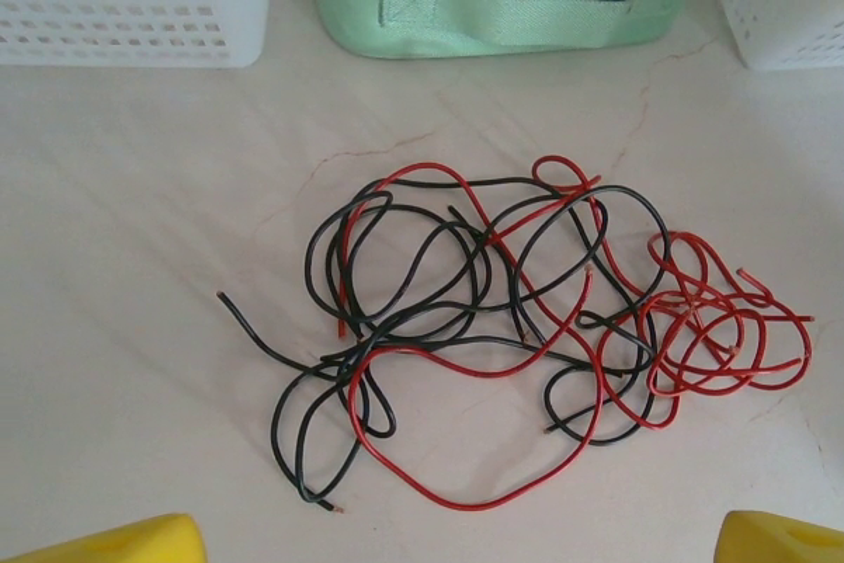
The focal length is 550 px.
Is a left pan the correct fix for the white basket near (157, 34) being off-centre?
yes
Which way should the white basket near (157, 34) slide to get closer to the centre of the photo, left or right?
right
